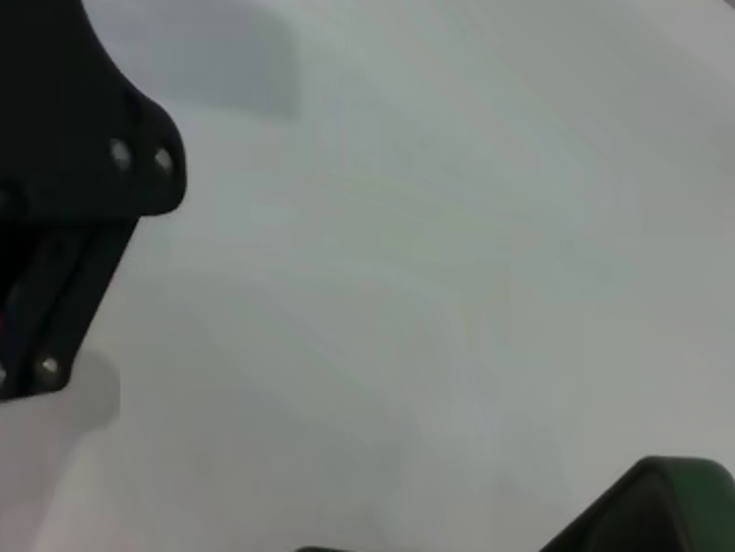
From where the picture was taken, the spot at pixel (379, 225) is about 36.9 cm away.
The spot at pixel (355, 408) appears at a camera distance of 32.0 cm.
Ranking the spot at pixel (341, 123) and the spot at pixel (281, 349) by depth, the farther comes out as the spot at pixel (341, 123).
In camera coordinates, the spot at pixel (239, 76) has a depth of 36.2 cm.
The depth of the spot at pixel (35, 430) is 25.5 cm.
